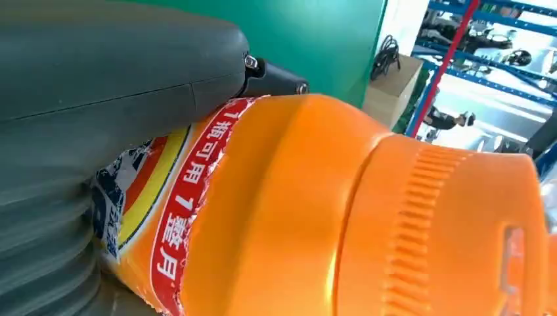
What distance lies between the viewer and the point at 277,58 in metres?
0.421

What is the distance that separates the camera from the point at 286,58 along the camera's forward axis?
43.8 centimetres
